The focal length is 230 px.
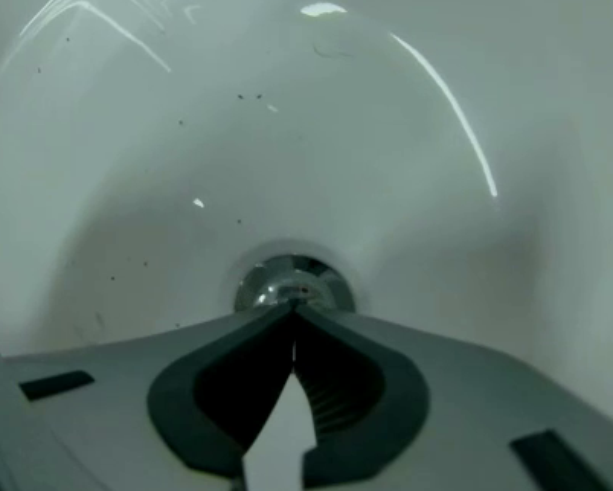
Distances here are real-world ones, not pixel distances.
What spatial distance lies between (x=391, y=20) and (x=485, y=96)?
0.082 m

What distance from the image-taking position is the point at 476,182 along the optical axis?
0.400ft

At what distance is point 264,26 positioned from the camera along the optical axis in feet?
0.377

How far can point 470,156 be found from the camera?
119 millimetres

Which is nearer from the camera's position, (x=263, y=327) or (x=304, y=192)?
(x=263, y=327)

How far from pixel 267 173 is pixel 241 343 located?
93mm

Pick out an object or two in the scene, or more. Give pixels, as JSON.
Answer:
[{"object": "drain stopper", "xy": [290, 282]}]

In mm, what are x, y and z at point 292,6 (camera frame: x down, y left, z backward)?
(-165, 7, -106)

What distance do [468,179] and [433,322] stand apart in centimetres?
8.8

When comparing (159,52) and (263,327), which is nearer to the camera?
(263,327)

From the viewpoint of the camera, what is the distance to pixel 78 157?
0.432 feet

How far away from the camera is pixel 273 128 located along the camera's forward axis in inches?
4.97

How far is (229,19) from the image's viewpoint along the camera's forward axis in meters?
0.119

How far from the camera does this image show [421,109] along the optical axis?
0.382 ft

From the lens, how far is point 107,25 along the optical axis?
119mm

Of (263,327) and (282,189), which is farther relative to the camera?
(282,189)

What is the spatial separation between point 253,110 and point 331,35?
0.246 ft

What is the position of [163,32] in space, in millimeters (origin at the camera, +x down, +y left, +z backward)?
(-185, 129, -126)
